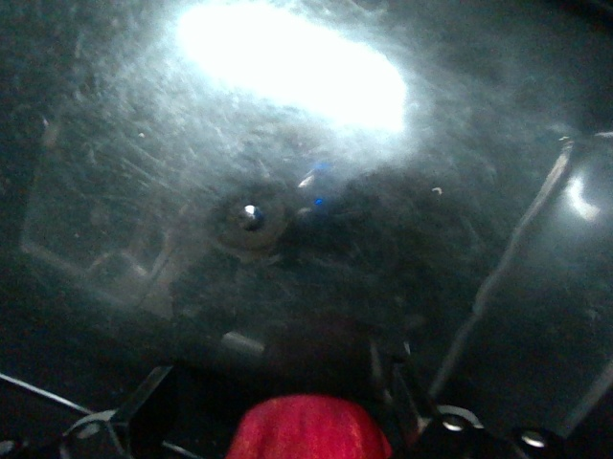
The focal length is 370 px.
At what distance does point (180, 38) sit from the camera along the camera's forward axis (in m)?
0.126

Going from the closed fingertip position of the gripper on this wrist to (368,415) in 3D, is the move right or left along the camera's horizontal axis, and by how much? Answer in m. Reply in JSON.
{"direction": "right", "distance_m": 0.034}

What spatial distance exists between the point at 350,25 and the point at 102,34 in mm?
86

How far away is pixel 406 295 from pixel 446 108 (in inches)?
2.73

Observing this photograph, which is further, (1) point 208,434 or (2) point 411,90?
(1) point 208,434

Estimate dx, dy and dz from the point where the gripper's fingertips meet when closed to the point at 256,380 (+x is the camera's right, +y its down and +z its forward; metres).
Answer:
(-0.012, -0.001, -0.010)

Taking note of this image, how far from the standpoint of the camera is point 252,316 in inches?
5.84

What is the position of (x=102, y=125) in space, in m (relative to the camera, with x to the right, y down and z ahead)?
(-0.077, -0.040, 0.136)

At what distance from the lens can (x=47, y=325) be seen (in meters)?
0.155

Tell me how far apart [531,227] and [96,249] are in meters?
0.166

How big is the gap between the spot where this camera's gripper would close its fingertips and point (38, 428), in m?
0.114

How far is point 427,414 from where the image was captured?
0.113 m

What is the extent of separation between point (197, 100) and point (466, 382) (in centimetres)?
15.0

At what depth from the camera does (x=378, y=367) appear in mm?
150

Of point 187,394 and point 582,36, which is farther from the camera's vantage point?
point 187,394

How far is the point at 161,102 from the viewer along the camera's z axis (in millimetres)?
132

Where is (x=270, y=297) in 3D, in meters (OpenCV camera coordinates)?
(-0.015, 0.025, 0.146)

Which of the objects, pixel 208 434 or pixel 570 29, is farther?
pixel 208 434

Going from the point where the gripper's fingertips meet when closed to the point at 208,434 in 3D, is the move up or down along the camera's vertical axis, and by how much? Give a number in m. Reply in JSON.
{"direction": "down", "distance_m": 0.027}

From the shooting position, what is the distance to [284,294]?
0.476 ft

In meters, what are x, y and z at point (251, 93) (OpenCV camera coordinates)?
(-0.020, -0.049, 0.129)

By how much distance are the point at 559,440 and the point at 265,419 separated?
0.095 m

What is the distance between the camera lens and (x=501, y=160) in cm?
12.9

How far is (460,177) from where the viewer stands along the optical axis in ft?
0.432

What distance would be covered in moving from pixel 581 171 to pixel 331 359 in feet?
0.375
